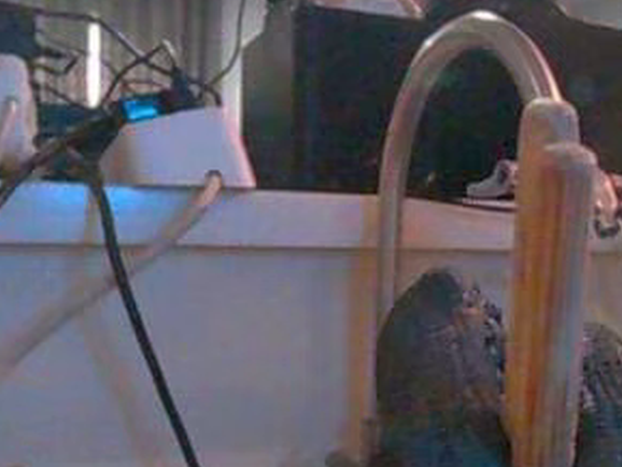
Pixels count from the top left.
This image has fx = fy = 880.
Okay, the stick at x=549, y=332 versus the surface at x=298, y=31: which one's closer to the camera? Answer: stick at x=549, y=332
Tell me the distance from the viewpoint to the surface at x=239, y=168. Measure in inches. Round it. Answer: 21
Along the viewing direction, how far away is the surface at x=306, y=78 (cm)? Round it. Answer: 66
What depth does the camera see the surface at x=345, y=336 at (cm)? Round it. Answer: 59
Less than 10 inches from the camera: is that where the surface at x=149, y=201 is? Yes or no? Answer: no
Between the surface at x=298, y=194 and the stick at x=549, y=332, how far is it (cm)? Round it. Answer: 50
